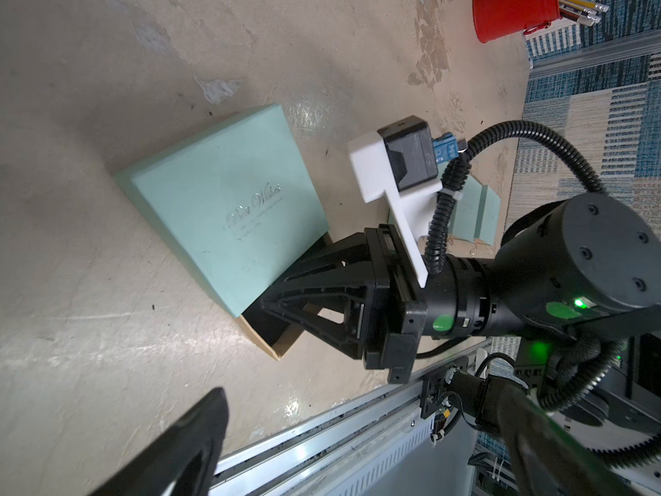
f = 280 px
Input: Would the mint-green jewelry box near x=227, y=206 remain out ahead of the end effector after it moves 3.7 cm forward? Return JSON.
Output: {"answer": true}
Input: Should the hand be moved left or right to match up with the mint-green jewelry box near x=227, y=206? Return JSON.
Output: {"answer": "left"}
Input: in gripper-cam coordinates, is the mint-green jewelry box near x=227, y=206 an up move or a down move? Return JSON.
Output: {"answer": "up"}
